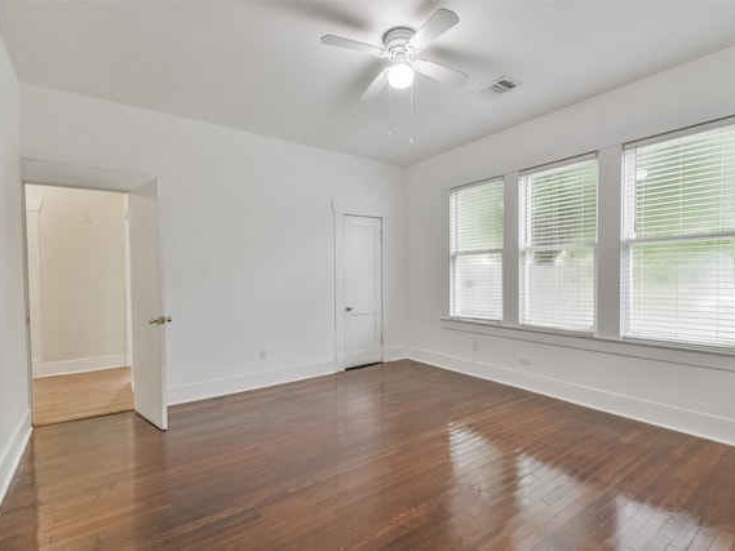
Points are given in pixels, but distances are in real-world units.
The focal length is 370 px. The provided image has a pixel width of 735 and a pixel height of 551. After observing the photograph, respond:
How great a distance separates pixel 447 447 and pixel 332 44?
115 inches

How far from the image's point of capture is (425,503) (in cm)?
212

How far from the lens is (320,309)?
491 cm

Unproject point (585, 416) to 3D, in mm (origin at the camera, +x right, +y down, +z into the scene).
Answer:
(2016, 1298, 3344)

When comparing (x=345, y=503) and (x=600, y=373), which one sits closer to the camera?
(x=345, y=503)

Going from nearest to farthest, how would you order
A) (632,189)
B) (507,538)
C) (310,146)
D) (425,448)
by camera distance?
(507,538) → (425,448) → (632,189) → (310,146)

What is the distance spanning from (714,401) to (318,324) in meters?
3.98

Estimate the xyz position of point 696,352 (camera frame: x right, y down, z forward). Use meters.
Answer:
(2.67, 0.63, 2.91)

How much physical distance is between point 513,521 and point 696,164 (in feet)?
10.1

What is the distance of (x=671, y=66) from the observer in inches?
117

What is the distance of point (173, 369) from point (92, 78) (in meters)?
2.73

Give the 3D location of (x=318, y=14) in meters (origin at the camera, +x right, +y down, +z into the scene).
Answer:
(-0.31, -1.66, 2.36)

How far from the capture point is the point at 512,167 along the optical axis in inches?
167

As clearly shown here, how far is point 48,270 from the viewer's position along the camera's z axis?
5.29 meters

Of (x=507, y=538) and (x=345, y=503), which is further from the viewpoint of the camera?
(x=345, y=503)

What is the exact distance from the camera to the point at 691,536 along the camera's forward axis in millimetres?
1817

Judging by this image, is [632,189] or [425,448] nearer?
[425,448]

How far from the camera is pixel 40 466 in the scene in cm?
268

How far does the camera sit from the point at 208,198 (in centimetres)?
411

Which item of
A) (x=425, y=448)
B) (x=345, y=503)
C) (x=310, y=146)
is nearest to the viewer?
(x=345, y=503)

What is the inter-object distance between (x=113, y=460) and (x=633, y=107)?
16.8ft

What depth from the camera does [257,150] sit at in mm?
4425

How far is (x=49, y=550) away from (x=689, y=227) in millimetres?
4658
